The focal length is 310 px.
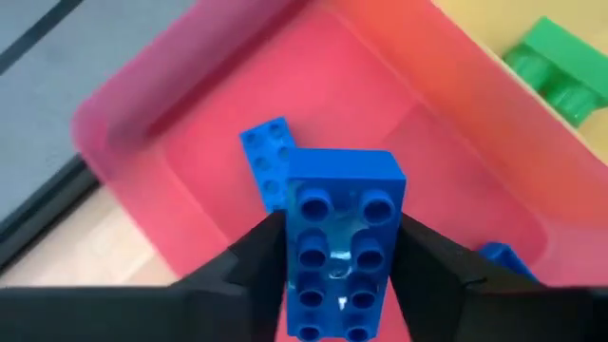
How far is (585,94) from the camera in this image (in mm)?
173

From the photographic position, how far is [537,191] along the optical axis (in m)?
0.180

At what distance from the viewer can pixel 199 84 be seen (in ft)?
0.678

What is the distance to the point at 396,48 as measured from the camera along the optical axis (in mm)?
196

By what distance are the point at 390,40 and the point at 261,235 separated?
163mm

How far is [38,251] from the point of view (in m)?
0.224

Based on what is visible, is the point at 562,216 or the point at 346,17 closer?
the point at 562,216

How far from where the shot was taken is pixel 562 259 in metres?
0.194

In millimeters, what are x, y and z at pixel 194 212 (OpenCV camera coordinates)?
(-75, 26, 205)

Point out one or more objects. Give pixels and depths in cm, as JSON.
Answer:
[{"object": "blue block", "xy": [338, 237], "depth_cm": 8.8}]

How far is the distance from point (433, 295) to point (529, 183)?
153 millimetres

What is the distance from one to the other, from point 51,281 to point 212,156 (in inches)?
5.80

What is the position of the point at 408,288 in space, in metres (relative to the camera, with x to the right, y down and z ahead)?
(0.028, 0.031, 0.083)

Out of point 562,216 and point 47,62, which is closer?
point 562,216

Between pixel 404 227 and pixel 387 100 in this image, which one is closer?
pixel 404 227

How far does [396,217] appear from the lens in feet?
0.281

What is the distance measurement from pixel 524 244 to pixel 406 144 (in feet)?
0.325

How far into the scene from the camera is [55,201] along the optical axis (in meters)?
0.214
